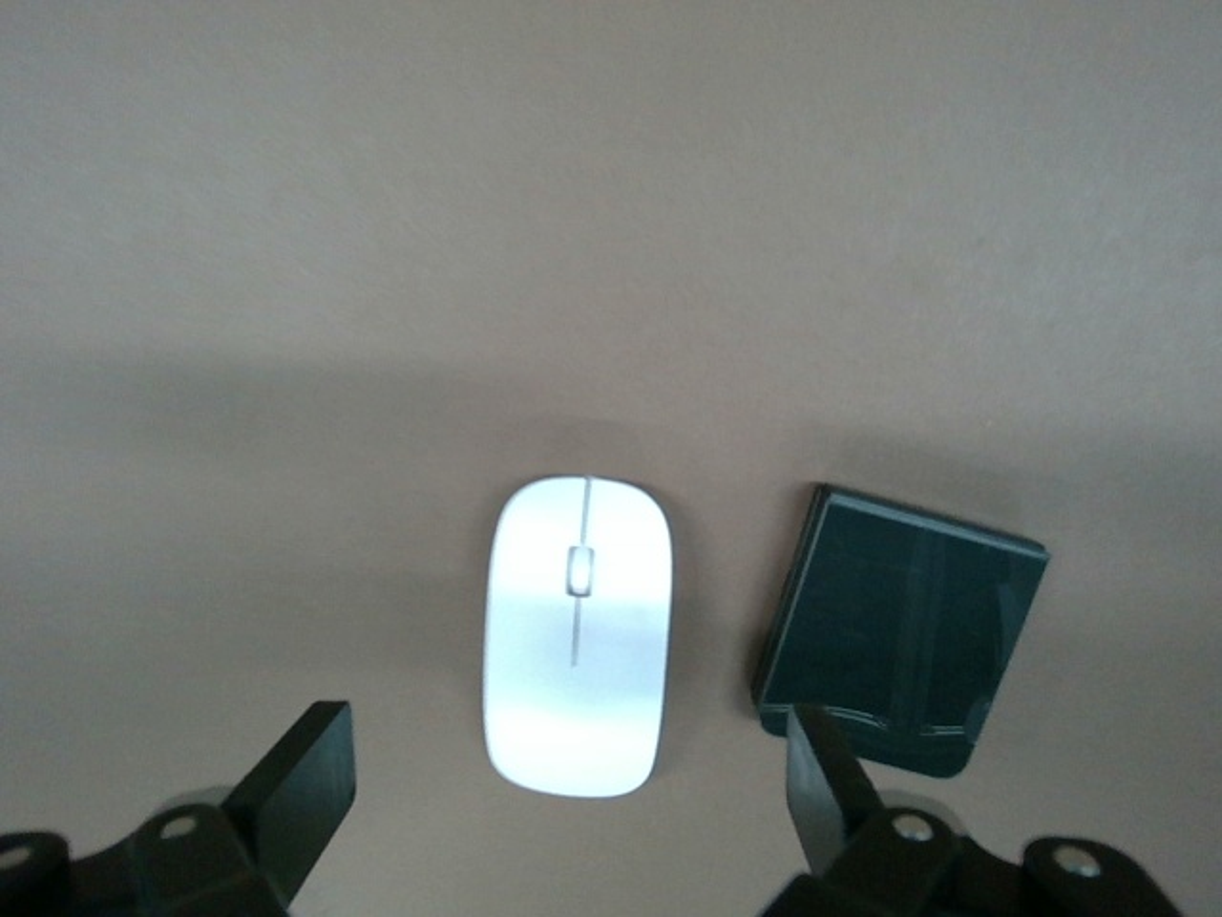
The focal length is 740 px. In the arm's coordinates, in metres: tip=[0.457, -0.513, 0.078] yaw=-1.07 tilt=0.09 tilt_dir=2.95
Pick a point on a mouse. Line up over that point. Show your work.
Mouse: pixel (579, 568)
Where the gripper would land: (594, 638)
Offset right in the image ≈ -0.004 m
Offset up in the image ≈ 0.023 m
Image right, in the arm's axes = (cos(yaw), sin(yaw)) = (cos(-1.07), sin(-1.07)) = (0.480, -0.877)
Image up, in the arm's axes = (-sin(yaw), cos(yaw)) = (0.877, 0.480)
Move = offset right * image right + offset up * image up = -0.004 * (0.480, -0.877) + 0.023 * (0.877, 0.480) = (0.018, 0.015) m
New position = tip + move = (0.457, -0.513) + (0.018, 0.015) = (0.475, -0.498) m
Distance to move = sqrt(0.018^2 + 0.015^2) = 0.023 m
Already lined up (within 0.02 m)? 0.023 >= 0.02, so no
